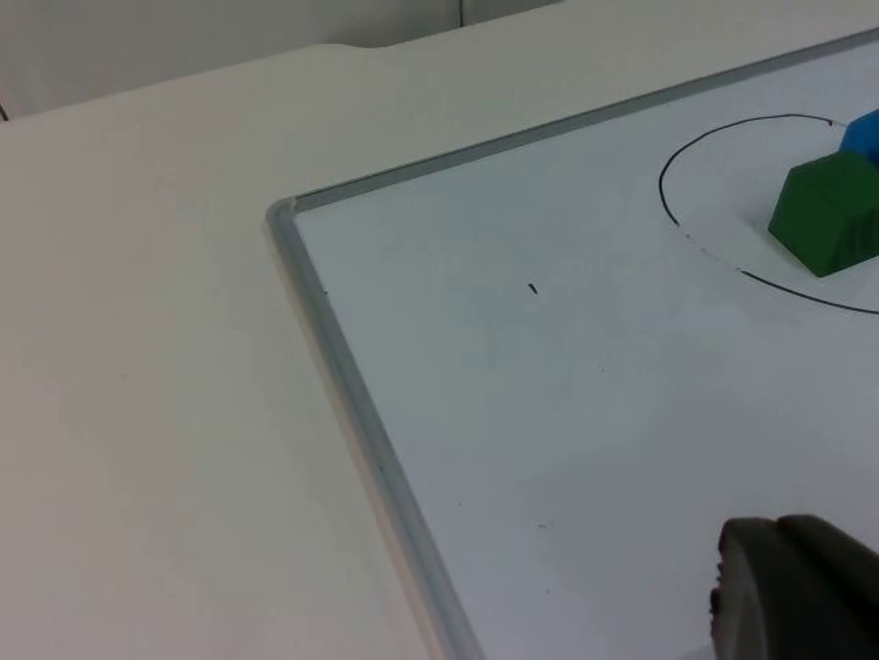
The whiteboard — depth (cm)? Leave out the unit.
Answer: 48.6
